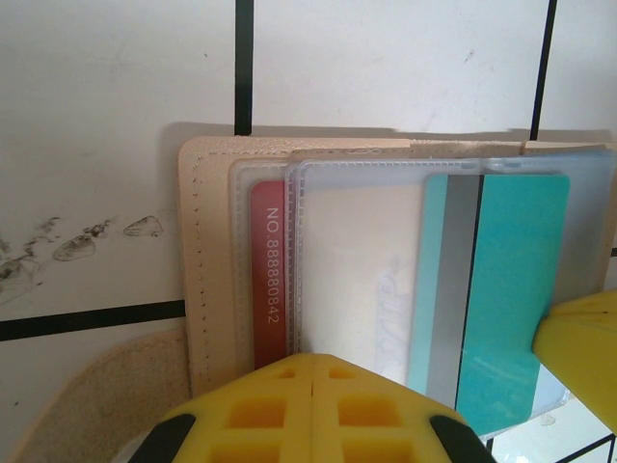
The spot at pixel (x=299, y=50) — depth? 0.085 metres
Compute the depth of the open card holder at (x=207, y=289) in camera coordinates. 0.083 metres
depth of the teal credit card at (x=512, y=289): 0.119 metres
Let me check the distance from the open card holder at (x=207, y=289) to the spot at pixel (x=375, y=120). 0.058 metres
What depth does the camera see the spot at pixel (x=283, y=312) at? 0.090 metres
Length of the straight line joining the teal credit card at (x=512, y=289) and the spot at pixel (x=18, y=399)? 0.130 metres
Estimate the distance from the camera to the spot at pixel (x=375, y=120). 0.097 metres
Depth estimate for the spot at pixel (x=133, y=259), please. 0.078 metres
